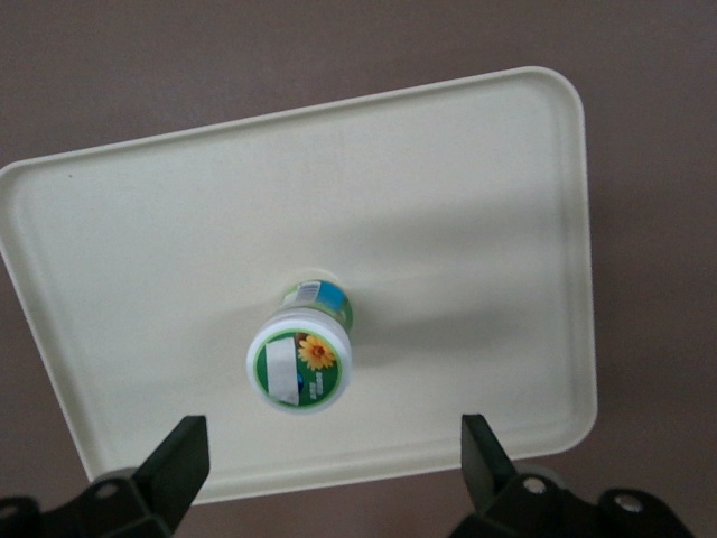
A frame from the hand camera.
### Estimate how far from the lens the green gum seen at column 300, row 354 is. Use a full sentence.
The green gum seen at column 300, row 354 is at a depth of 8.7 in.

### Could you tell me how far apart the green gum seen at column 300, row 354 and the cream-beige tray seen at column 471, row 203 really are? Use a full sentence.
The direct distance between the green gum seen at column 300, row 354 and the cream-beige tray seen at column 471, row 203 works out to 5.9 in.

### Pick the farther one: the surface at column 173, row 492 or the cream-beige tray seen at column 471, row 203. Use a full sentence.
When the surface at column 173, row 492 and the cream-beige tray seen at column 471, row 203 are compared by camera distance, the farther is the cream-beige tray seen at column 471, row 203.

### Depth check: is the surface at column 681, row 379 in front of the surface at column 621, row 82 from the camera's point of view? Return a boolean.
false

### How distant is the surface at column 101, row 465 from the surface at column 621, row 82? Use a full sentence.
Measured in 3D, the distance from the surface at column 621, row 82 to the surface at column 101, row 465 is 18.0 in.

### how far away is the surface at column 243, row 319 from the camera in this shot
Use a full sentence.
The picture puts the surface at column 243, row 319 at a depth of 12.0 in.

